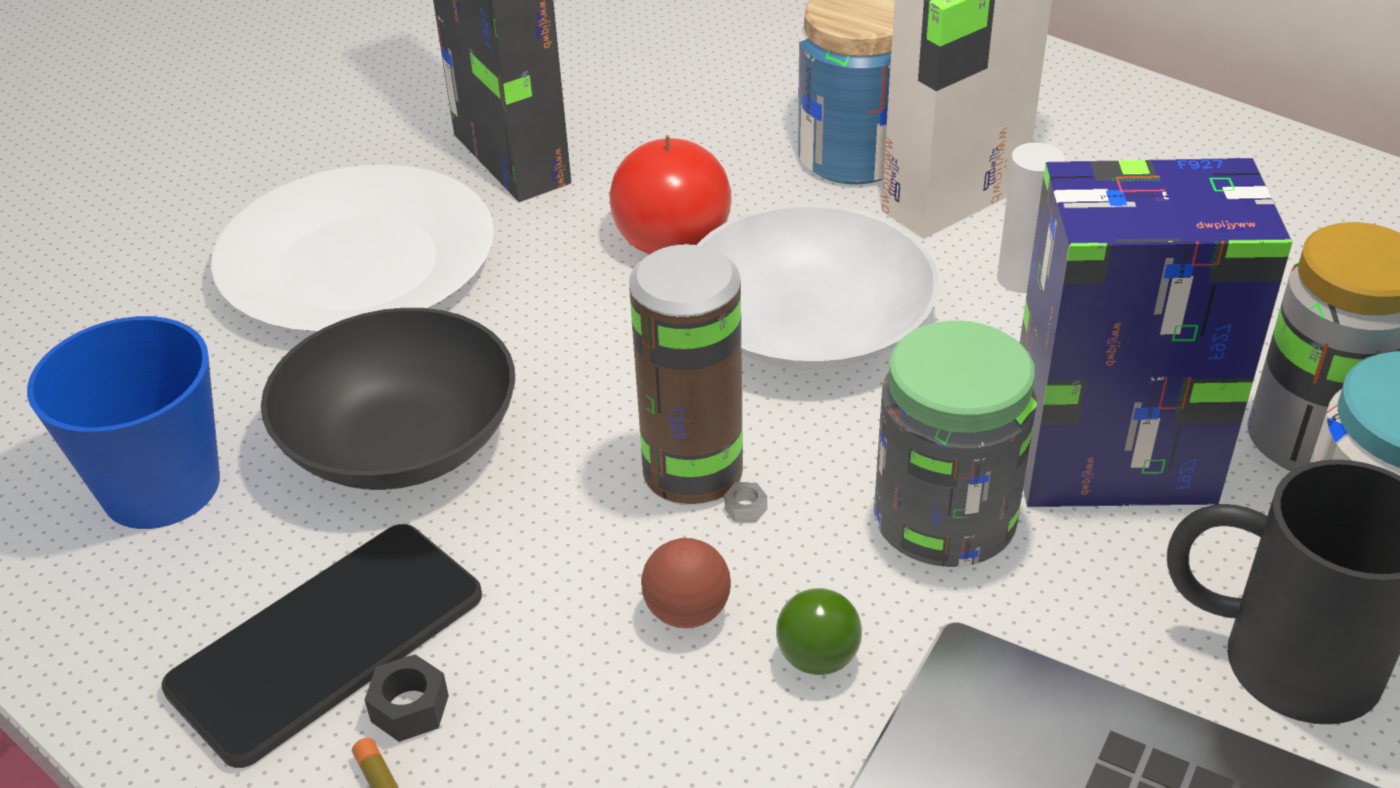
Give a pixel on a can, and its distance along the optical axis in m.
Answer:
(688, 372), 0.733 m

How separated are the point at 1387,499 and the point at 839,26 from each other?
1.453 feet

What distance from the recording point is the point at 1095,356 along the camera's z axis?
72.2 centimetres

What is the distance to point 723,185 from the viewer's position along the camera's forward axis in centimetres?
92.9

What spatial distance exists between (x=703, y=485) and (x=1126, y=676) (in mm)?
225

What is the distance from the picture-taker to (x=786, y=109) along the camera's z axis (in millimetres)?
1086

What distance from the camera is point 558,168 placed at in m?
1.010

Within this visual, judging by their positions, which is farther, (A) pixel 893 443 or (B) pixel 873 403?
(B) pixel 873 403

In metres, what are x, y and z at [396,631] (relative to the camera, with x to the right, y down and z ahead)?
(-0.144, 0.113, 0.731)

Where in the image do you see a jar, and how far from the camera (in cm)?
(844,88), 96.1 cm

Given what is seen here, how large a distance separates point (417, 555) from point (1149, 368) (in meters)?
0.367

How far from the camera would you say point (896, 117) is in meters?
0.936

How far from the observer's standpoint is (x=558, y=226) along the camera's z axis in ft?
3.241

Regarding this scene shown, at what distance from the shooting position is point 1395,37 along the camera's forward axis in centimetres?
103.3

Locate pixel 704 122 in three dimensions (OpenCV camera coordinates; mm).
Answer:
(3, -190, 1076)

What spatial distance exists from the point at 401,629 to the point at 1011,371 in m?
0.311

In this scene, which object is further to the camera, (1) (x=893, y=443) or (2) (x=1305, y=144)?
(2) (x=1305, y=144)

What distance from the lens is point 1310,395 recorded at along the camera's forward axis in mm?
764
